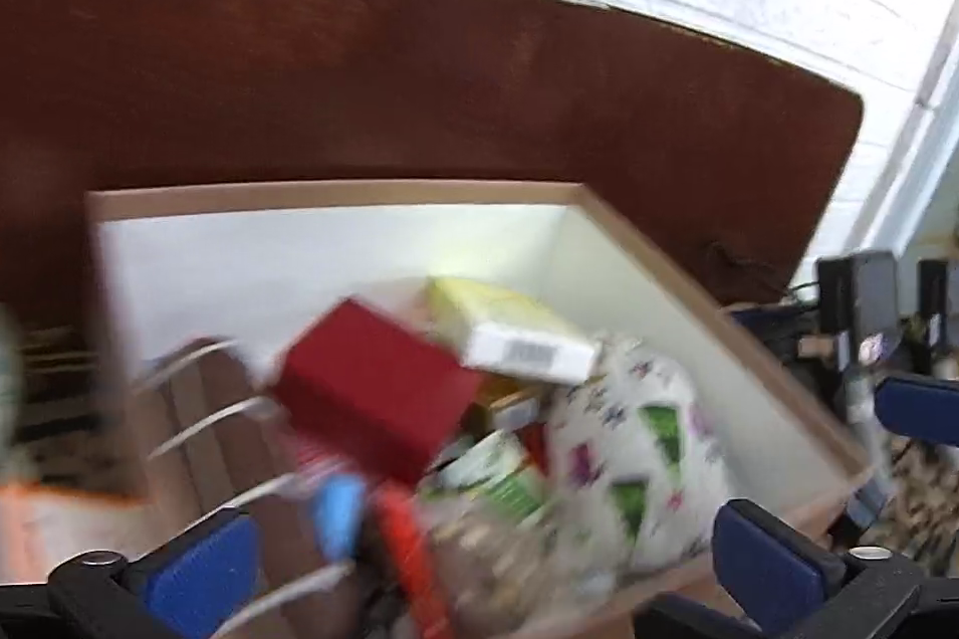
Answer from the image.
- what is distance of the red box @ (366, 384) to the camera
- About 32.0 centimetres
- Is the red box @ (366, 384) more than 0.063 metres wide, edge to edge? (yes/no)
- Yes
